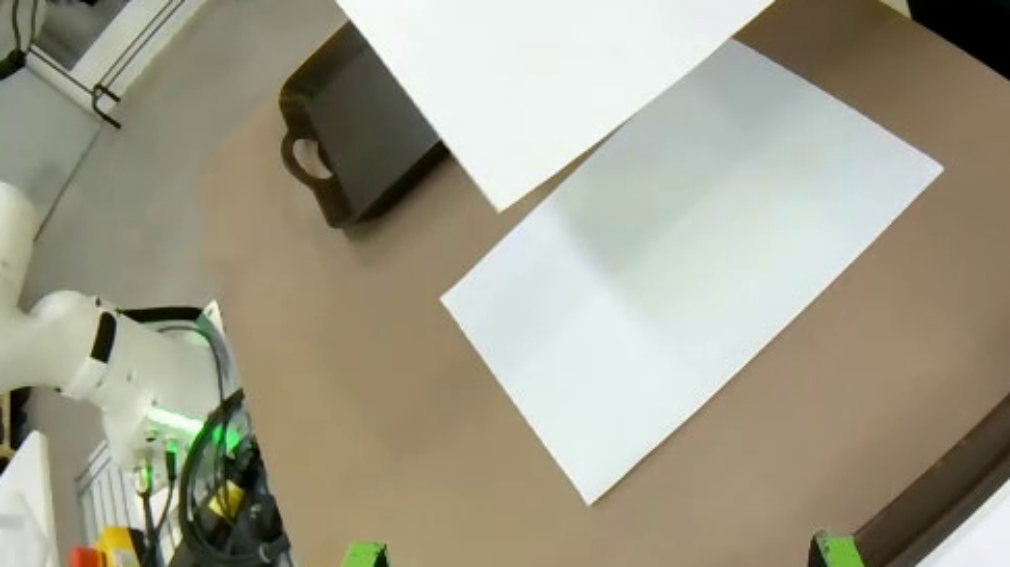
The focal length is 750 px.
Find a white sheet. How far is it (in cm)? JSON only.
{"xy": [701, 229], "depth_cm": 47.5}
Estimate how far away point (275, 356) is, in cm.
61.8
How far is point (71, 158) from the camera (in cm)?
357.6
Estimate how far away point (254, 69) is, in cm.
282.9
